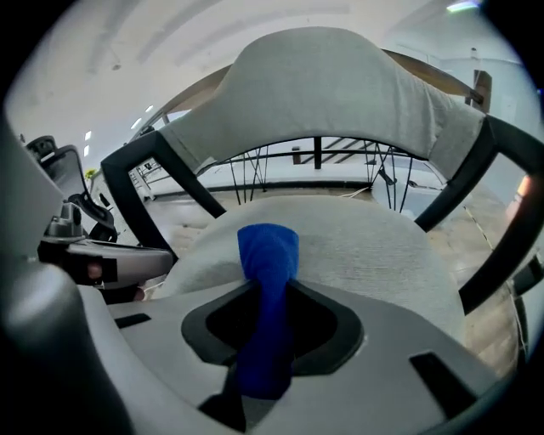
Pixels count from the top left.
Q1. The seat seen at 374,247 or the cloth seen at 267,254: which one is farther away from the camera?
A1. That's the seat.

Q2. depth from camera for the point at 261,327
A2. I'd estimate 8.5 cm.

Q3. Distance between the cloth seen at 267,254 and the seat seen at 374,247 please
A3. They're about 13.5 cm apart.

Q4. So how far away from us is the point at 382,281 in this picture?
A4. That's 10.3 cm.

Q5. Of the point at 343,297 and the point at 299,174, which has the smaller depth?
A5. That would be the point at 343,297.

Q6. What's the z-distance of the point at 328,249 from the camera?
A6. The depth is 15.0 cm.

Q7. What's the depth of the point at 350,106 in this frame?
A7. Looks like 17.8 cm.

